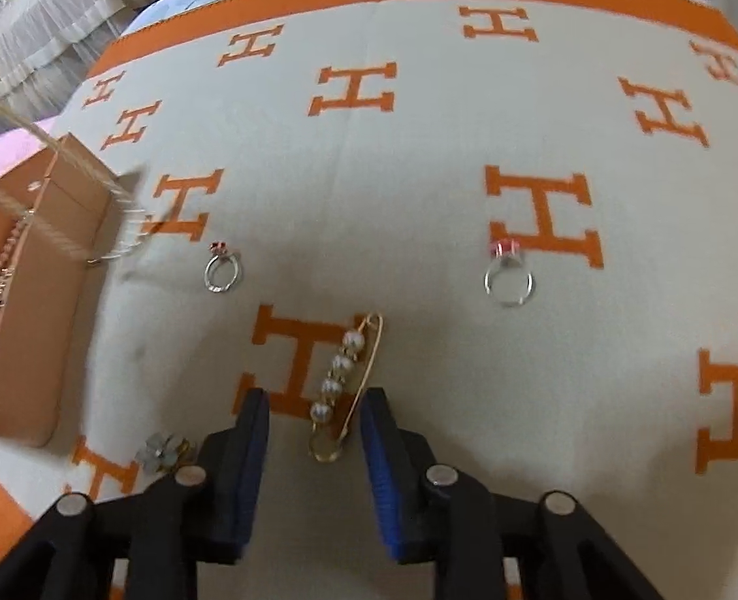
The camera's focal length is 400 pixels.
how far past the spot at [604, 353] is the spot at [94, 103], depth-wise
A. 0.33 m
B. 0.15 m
B.
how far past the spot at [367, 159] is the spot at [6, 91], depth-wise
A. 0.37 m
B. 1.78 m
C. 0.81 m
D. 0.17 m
C.
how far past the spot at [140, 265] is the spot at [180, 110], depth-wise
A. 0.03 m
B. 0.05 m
B.
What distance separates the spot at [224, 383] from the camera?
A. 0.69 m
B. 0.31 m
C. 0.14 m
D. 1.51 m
C.
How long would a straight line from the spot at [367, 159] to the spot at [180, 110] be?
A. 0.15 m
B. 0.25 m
A.
